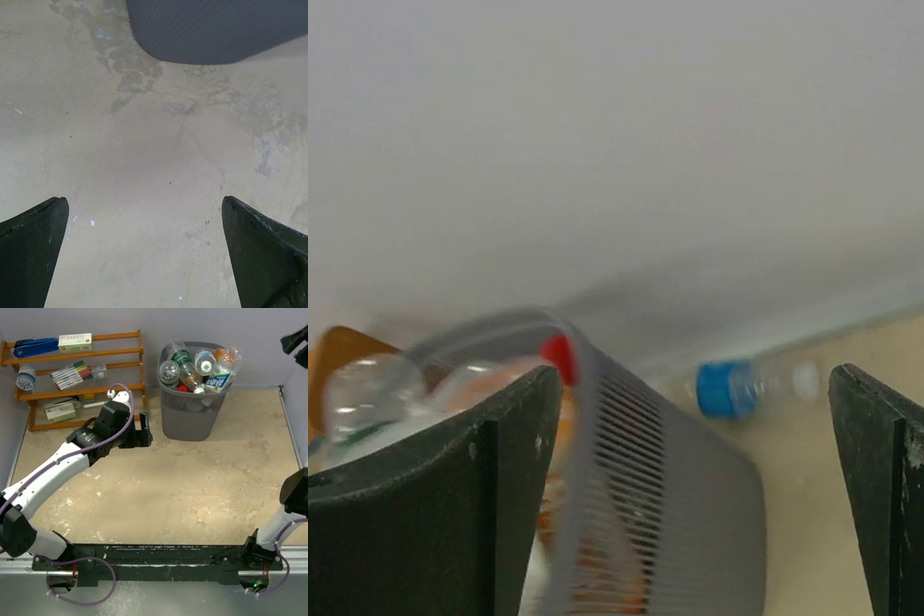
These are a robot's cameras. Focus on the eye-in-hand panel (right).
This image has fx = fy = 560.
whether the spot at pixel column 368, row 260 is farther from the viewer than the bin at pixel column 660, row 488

yes

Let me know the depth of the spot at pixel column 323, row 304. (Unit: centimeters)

around 56.6 cm

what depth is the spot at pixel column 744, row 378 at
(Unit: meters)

around 0.551 m

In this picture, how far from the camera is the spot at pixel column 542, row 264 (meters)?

around 0.509 m

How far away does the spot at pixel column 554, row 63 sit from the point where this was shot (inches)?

around 13.0 in

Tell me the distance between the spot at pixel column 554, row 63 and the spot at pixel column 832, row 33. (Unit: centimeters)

around 16.3 cm

